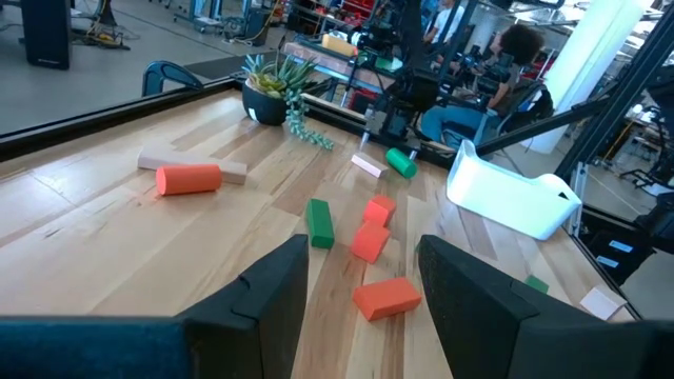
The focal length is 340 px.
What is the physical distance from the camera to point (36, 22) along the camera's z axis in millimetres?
2599

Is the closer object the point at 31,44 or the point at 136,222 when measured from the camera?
the point at 136,222

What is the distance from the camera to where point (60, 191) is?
316 mm

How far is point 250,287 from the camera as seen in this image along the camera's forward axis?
0.228 ft

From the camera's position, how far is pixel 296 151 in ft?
1.866

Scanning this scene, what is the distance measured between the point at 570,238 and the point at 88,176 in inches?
29.19

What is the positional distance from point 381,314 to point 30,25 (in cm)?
359.5

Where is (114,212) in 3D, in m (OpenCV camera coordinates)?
(-0.208, 0.018, 0.314)

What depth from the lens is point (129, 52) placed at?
146.67 inches

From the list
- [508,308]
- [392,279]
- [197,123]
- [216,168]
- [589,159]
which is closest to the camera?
[508,308]

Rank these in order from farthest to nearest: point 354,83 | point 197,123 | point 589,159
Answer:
point 354,83 > point 589,159 > point 197,123

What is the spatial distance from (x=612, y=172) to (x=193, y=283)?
642.1 cm

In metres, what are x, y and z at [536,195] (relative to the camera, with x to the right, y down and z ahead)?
(0.312, 0.004, 0.534)

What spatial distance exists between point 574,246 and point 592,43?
4.047m

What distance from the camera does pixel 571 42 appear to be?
3669 millimetres

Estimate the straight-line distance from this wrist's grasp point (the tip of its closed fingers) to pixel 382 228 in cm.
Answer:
27.1

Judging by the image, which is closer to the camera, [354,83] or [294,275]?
[294,275]

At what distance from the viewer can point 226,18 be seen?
5225 millimetres

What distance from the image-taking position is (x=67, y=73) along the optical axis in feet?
9.045

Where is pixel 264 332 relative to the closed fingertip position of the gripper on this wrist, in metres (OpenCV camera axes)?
(-0.023, 0.005, -0.052)

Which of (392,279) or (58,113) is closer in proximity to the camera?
(392,279)

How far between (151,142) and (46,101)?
2.567 metres

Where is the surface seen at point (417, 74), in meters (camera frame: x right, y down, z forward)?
(0.155, -0.233, 0.670)

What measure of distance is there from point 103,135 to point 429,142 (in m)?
0.613

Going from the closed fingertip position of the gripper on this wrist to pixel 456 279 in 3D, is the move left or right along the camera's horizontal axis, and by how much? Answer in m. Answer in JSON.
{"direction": "right", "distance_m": 0.018}

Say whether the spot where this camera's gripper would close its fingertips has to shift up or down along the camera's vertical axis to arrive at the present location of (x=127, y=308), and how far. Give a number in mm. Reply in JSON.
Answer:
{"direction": "down", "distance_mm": 63}

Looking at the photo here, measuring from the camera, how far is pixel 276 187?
1.465ft
